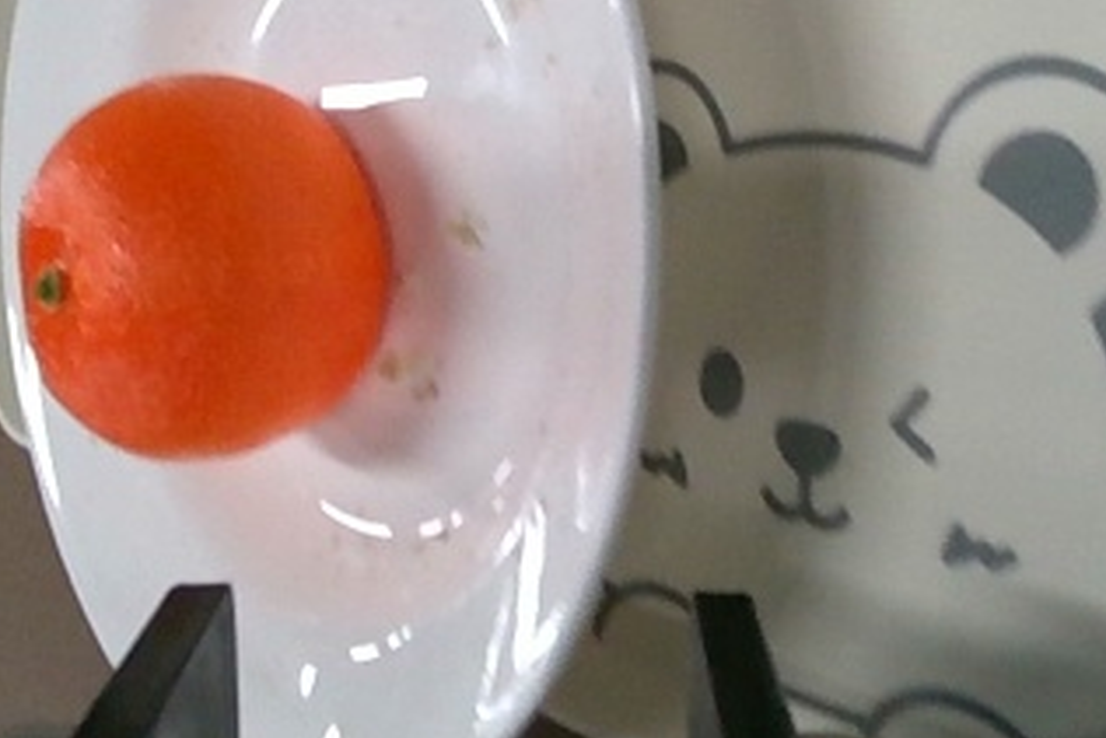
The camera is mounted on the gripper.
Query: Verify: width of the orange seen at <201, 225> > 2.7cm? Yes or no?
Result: Yes.
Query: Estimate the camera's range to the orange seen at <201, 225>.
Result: 24cm.
